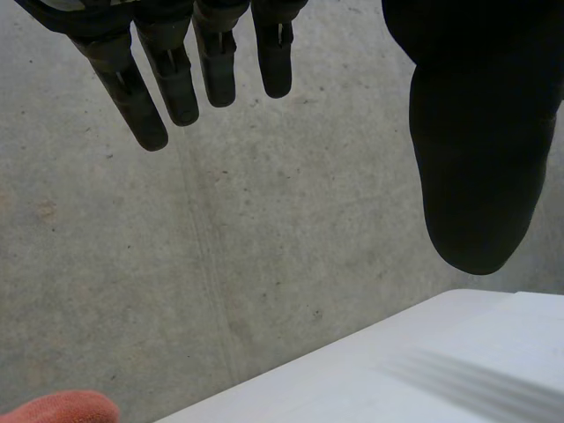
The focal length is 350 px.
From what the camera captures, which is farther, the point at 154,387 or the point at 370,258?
the point at 370,258

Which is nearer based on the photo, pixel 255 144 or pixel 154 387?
pixel 154 387

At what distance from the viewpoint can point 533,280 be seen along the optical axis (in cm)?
113.8

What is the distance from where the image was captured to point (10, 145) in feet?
1.884

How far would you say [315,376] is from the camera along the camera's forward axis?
2.085ft

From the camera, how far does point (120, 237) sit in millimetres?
630

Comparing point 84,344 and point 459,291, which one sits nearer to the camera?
point 84,344

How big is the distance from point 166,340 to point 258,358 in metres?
0.192

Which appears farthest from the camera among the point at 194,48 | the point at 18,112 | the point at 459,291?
the point at 459,291

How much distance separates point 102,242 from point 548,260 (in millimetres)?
1370

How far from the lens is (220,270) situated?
0.702 m

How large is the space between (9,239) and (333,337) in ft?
2.154

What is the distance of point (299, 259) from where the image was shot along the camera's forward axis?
0.779 m

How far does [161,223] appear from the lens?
2.177ft

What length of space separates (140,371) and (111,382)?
48mm

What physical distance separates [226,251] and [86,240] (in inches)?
10.08

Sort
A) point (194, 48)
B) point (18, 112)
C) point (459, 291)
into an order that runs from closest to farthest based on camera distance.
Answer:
point (18, 112) < point (194, 48) < point (459, 291)

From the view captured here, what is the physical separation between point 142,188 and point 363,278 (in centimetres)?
54.4

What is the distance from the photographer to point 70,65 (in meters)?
0.625

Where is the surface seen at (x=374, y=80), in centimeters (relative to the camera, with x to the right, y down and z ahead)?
(25.0, -36.4, 93.6)

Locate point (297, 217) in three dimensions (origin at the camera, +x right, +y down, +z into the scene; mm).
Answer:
(33, 6, 790)

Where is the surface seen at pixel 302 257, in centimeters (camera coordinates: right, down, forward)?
(4.5, 9.8, 78.4)

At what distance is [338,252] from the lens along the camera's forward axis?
0.826m
